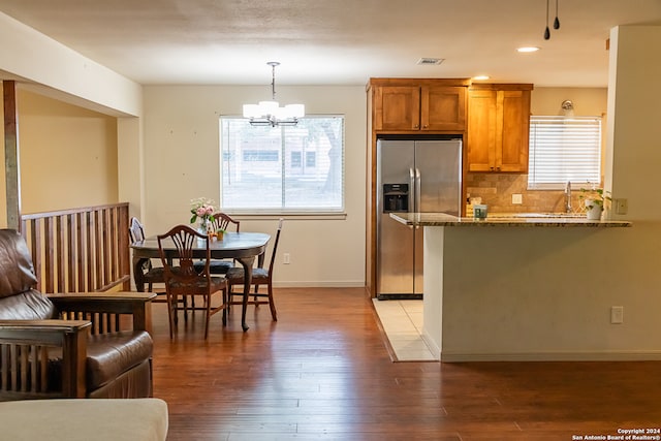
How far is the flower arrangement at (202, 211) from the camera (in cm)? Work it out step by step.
Opposite edges: (202, 197), (202, 225)
Actual size ≈ 25.8 cm
Size in the image = 225 − 197 = 28 px
Focal length ≈ 560 px
Distance = focal length × actual size ÷ size in the image = 560 × 25.8 ÷ 28 = 516.0 cm
